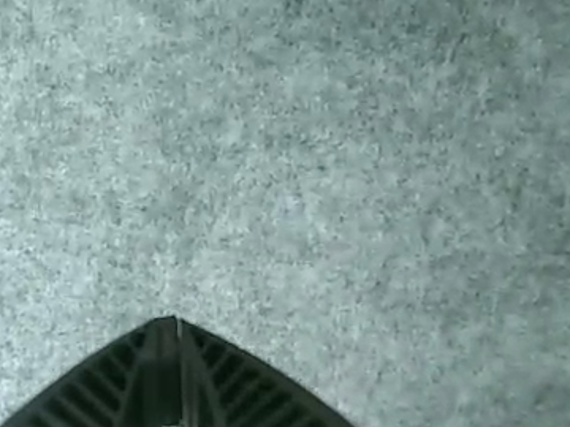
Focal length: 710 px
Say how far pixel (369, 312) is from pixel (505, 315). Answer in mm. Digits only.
41
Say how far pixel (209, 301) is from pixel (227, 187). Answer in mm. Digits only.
35
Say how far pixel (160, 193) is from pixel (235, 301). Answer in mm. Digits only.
40
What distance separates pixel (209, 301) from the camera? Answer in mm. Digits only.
213
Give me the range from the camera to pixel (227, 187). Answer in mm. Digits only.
205
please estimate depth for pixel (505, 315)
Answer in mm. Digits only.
221
